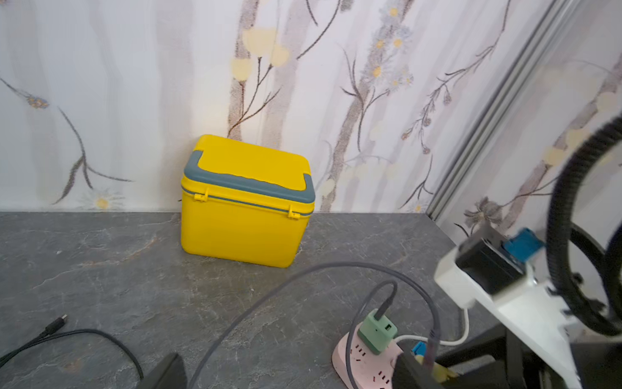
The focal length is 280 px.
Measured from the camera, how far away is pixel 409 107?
28.23 inches

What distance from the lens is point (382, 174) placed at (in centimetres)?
79.2

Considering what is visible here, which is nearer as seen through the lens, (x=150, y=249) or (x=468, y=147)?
(x=150, y=249)

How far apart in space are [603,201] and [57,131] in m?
1.018

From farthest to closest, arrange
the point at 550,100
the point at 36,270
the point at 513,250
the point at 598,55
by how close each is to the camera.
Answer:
the point at 550,100
the point at 598,55
the point at 36,270
the point at 513,250

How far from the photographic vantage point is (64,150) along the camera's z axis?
43.9cm

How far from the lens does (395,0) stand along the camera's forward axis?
564 millimetres

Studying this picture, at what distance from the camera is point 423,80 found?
694 mm

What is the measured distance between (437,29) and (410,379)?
2.326 feet

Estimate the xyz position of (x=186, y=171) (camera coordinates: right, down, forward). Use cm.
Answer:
(-18.3, -3.1, 40.1)

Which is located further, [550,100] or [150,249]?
[550,100]

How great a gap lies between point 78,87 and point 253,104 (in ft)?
0.918

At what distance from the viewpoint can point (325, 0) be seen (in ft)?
1.674

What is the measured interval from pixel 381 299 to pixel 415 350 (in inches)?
4.31

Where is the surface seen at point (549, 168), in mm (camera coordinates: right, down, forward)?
(542, -53, 708)

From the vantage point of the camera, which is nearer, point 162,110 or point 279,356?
point 279,356

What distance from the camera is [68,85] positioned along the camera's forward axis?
40.3 cm

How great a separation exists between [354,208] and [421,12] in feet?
1.437

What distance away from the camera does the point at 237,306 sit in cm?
42.4

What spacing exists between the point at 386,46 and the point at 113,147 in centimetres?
55.5

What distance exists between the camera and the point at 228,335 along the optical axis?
38.3 cm

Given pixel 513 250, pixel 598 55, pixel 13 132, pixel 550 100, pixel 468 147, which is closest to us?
pixel 513 250

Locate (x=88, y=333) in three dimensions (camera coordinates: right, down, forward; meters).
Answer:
(-0.277, 0.162, 0.321)
